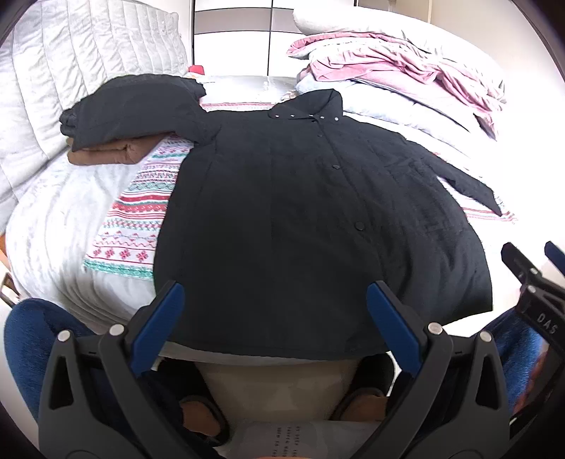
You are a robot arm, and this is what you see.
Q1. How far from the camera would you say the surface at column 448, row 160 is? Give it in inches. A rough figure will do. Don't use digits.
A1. twenty-two inches

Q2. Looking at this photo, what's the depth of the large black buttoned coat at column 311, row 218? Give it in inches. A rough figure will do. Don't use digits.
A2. eleven inches

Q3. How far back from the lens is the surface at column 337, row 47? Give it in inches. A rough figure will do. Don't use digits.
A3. twenty-one inches

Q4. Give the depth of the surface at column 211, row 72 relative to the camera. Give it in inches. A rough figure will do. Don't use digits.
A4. seventy-two inches

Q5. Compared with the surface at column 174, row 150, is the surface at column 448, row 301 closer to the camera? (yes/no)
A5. yes

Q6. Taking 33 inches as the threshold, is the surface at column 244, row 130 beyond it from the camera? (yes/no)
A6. no

